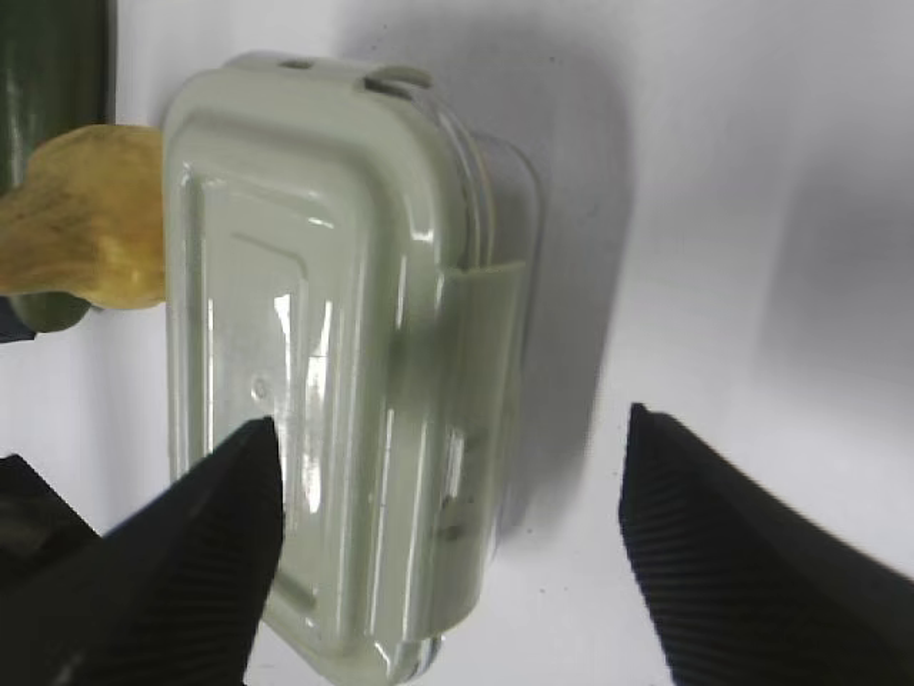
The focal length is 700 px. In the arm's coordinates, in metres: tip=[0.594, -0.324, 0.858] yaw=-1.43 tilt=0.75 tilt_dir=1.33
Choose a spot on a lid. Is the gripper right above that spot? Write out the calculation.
Lid: at (344, 358)
Spot straight below the gripper: (636, 381)
Error right in the image ~ -0.038 m
Error up in the image ~ 0.011 m
Image right, in the arm's axes = (cos(yaw), sin(yaw)) = (cos(-1.43), sin(-1.43)) = (0.140, -0.990)
Image up, in the arm's axes = (-sin(yaw), cos(yaw)) = (0.990, 0.140)
Move = error right * image right + error up * image up = -0.038 * (0.140, -0.990) + 0.011 * (0.990, 0.140) = (0.006, 0.039) m
New position = tip + move = (0.594, -0.324) + (0.006, 0.039) = (0.600, -0.285) m
Distance to move = sqrt(0.006**2 + 0.039**2) = 0.039 m
Lined up (within 0.02 m)? 0.039 >= 0.02, so no
